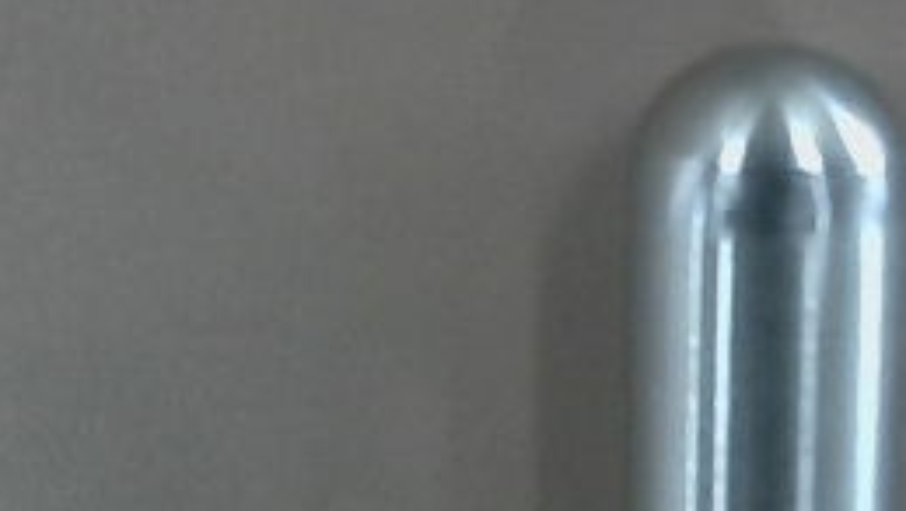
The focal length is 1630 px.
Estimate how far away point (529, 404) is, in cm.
15.9
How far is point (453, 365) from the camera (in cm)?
15.7
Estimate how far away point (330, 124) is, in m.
0.15
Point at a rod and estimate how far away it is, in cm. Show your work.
Location: (767, 453)
Edge pixels: (637, 491), (889, 497)
Apparent span = √((889 − 637)² + (497 − 491)²) = 252 px
Actual span ≈ 2.4 cm
Distance from the camera = focal length × actual span / apparent span = 1630 × 2.4 / 252 = 15.5 cm
